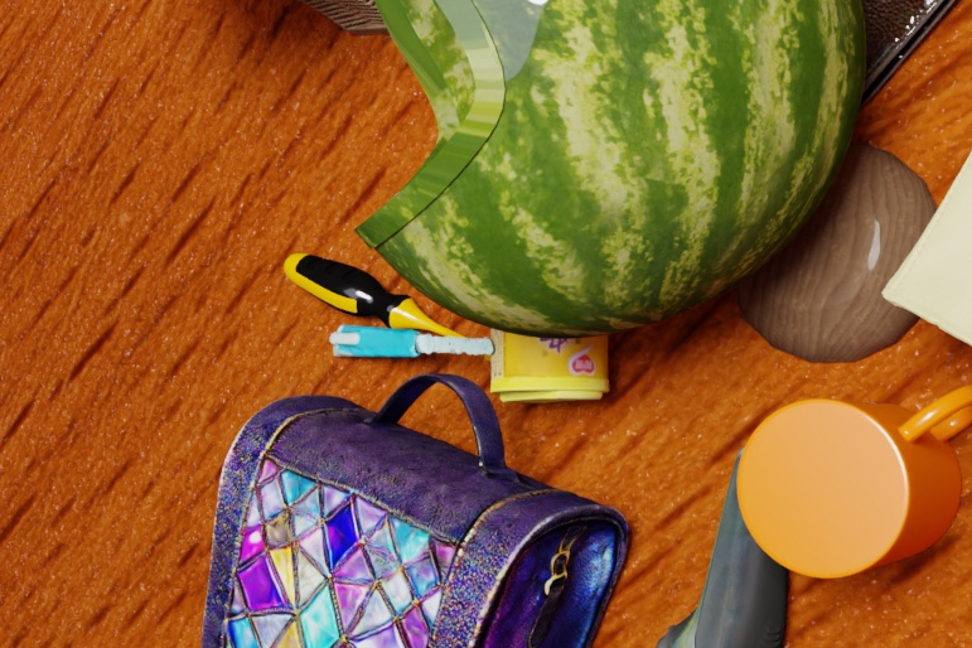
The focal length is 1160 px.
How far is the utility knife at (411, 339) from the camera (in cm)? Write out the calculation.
Edge pixels: (329, 340), (492, 343)
Actual size parallel to the image plane ~ 9.9 cm
Size in pixels = sqrt((492 - 329)**2 + (343 - 340)**2) = 163 px
Depth = focal length * actual size / size in pixels = 1160 * 9.9 / 163 = 70.5 cm
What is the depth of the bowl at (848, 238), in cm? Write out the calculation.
Edge pixels: (924, 181), (785, 353)
Actual size parallel to the image plane ~ 11.3 cm
Size in pixels = sqrt((924 - 785)**2 + (353 - 181)**2) = 221 px
Depth = focal length * actual size / size in pixels = 1160 * 11.3 / 221 = 59.3 cm
